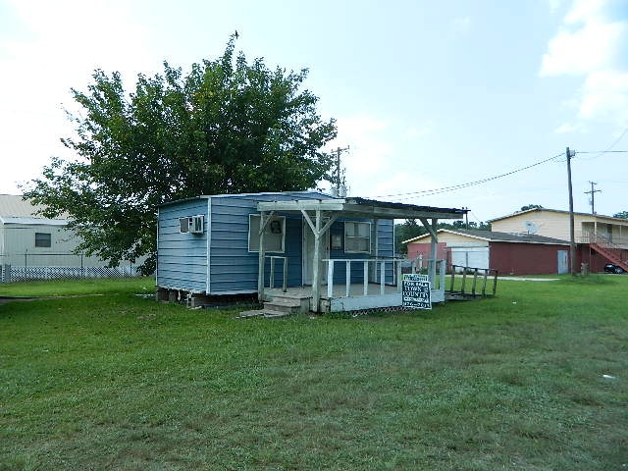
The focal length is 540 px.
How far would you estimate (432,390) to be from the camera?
545 cm

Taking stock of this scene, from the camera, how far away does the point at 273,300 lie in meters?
11.9

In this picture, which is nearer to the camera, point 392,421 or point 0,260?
point 392,421

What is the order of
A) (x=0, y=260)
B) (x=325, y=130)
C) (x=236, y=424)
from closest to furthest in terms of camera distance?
(x=236, y=424) < (x=325, y=130) < (x=0, y=260)

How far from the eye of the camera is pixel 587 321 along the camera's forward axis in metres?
10.6

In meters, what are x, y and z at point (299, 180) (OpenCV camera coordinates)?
(-0.47, -1.83, 17.94)

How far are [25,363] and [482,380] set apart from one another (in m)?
5.38

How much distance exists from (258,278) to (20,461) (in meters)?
9.57

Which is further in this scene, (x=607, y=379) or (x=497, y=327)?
(x=497, y=327)

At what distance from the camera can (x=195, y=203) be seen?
13.0 meters

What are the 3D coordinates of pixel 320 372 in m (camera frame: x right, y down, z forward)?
(0.07, 1.55, 6.16)

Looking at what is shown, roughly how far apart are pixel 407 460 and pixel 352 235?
11174 millimetres

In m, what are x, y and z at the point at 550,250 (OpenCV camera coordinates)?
(16.29, 1.05, 37.44)

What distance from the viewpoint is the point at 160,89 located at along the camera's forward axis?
1702 cm

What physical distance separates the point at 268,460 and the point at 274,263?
388 inches

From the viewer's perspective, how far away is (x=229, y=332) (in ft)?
30.0

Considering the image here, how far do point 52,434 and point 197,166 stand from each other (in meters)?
12.8

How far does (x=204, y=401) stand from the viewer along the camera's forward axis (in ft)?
16.3

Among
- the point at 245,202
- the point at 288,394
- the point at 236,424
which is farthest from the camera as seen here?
the point at 245,202

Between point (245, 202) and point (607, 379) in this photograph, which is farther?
point (245, 202)

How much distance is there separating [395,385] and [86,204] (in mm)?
13098

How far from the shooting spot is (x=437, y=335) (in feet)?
29.2

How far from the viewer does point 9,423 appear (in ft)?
14.4
